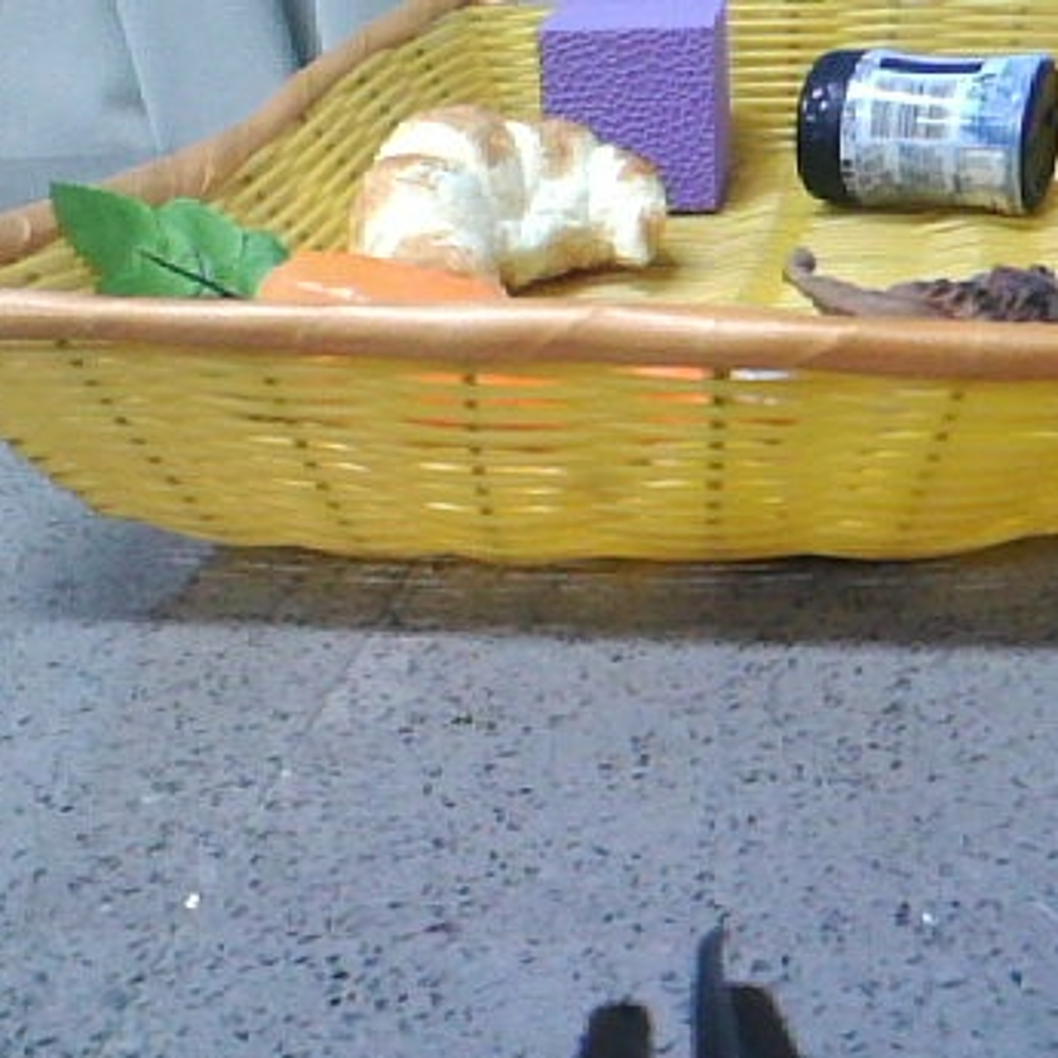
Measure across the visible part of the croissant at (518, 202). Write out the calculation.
True span ≈ 9.2 cm
Edges: (359, 181), (663, 222)
Apparent span = √((663 - 359)² + (222 - 181)²) = 307 px
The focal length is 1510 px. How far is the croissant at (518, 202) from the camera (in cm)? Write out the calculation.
Distance = focal length × true span / apparent span = 1510 × 9.2 / 307 = 45.3 cm
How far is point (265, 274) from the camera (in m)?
0.38
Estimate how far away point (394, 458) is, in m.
0.29
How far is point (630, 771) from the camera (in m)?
0.26
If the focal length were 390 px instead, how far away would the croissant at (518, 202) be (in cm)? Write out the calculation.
Distance = focal length × true span / apparent span = 390 × 9.2 / 307 = 11.7 cm
